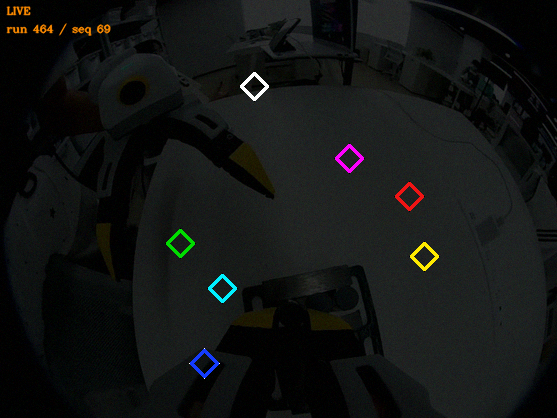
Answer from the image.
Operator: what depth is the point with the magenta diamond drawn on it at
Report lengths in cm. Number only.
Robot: 28.2
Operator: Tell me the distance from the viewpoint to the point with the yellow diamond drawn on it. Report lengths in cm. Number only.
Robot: 19.8
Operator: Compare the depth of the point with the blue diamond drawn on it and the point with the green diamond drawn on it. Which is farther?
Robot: point with the green diamond drawn on it
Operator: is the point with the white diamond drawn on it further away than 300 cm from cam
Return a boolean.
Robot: false
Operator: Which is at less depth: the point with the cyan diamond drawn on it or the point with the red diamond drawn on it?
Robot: point with the cyan diamond drawn on it
